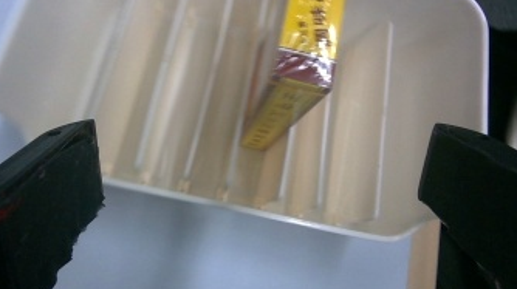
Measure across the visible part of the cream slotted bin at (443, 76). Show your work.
Actual span ≈ 23.5 cm
Edge pixels: (9, 22), (486, 123)
Span in the image = √((486 − 9)² + (123 − 22)²) = 488 px
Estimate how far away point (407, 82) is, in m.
0.23
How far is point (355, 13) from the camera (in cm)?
21.9
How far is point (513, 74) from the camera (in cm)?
35.6
